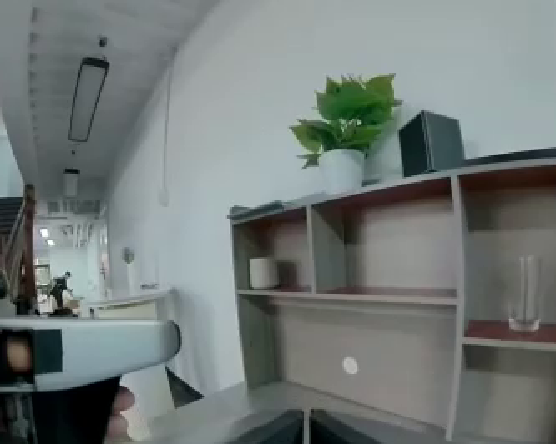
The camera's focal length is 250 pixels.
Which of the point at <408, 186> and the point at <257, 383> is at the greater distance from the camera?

the point at <257, 383>

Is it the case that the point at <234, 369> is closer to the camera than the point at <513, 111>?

no

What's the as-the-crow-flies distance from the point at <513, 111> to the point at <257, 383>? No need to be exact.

100 cm

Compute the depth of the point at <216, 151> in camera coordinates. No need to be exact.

121 cm

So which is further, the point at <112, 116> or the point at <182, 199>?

the point at <112, 116>

